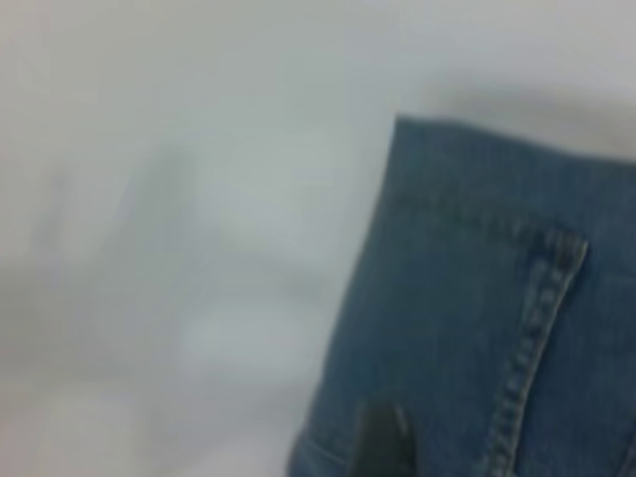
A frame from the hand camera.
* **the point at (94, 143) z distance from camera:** 19.7 in
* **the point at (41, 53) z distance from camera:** 21.6 in
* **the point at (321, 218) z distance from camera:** 16.3 in
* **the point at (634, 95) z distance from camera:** 14.3 in
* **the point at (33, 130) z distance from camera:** 20.9 in
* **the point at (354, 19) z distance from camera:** 17.3 in
